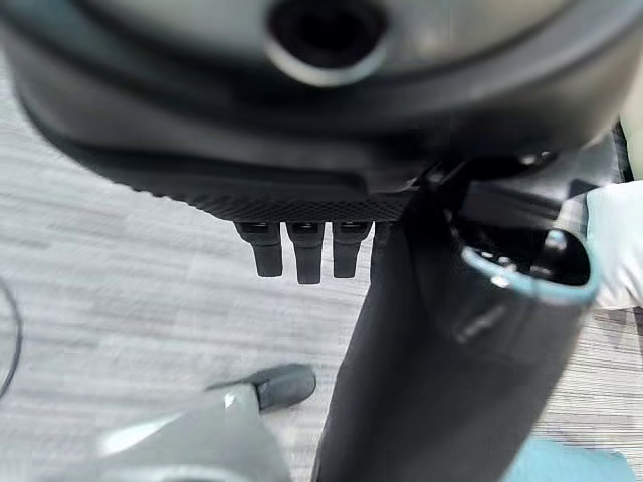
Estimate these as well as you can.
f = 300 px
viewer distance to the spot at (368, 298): 7.7cm.
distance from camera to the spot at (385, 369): 6.7cm.
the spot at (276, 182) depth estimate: 6.2cm.
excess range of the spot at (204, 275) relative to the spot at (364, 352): 49.6cm.
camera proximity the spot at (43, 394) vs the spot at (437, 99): The spot at (437, 99).
